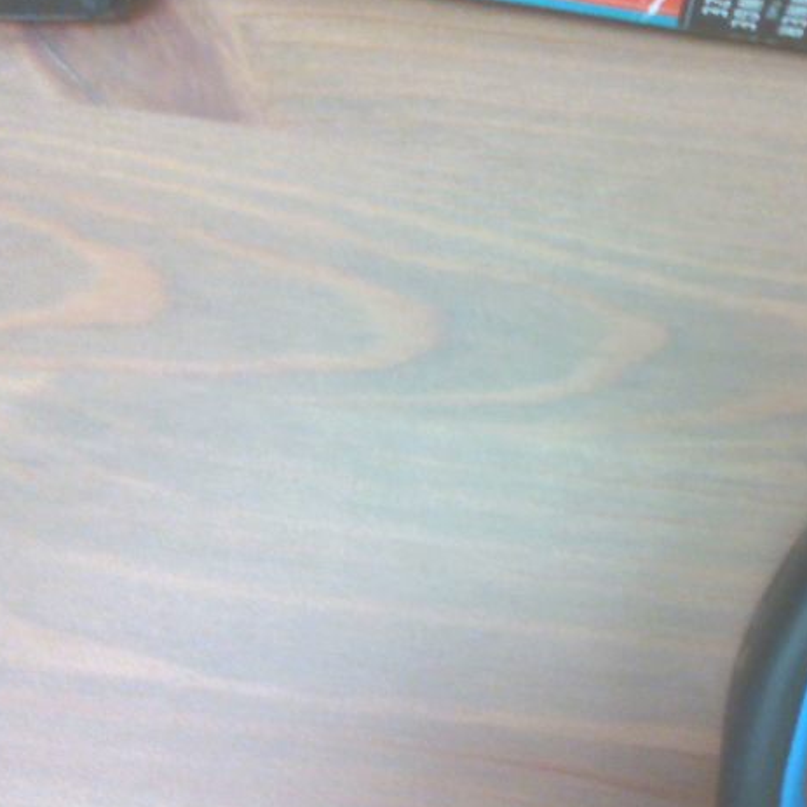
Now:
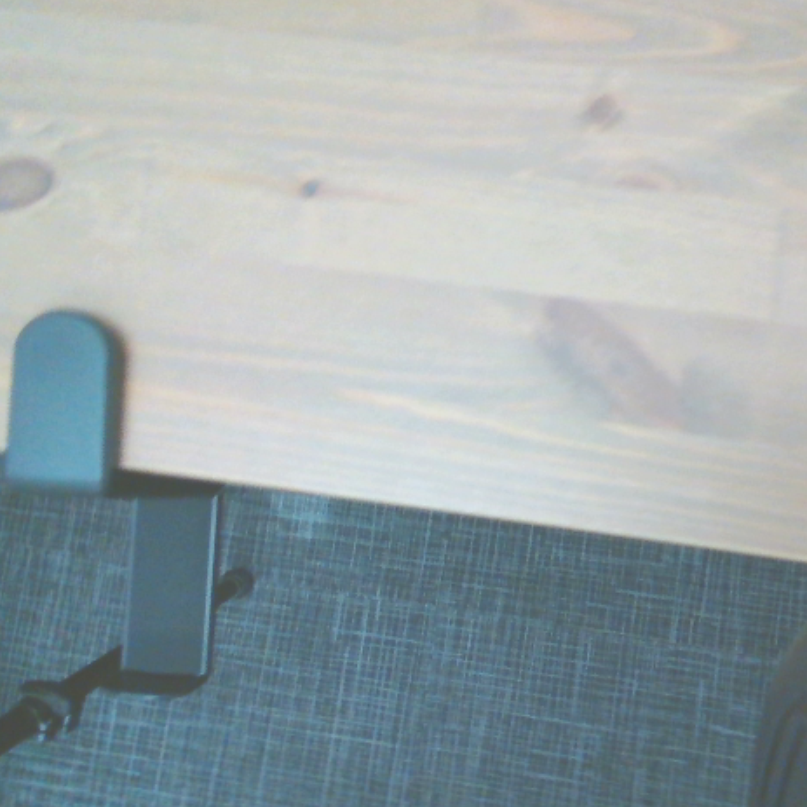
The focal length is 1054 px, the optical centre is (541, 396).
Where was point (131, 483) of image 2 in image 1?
out of view
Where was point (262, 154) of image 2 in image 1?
out of view
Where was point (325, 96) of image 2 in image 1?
out of view
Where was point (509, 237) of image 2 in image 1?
out of view
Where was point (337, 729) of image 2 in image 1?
out of view
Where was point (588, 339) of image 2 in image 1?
out of view
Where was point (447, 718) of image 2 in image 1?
out of view
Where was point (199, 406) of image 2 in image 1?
out of view
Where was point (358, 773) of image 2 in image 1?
out of view
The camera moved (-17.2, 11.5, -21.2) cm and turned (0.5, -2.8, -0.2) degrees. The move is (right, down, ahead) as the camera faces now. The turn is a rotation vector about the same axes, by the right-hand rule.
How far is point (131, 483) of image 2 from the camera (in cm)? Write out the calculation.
Match in image 1: out of view, so can't triangulate
Depth ≈ 41.1 cm
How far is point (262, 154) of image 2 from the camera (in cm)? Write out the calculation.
Match in image 1: out of view, so can't triangulate
Depth ≈ 40.6 cm
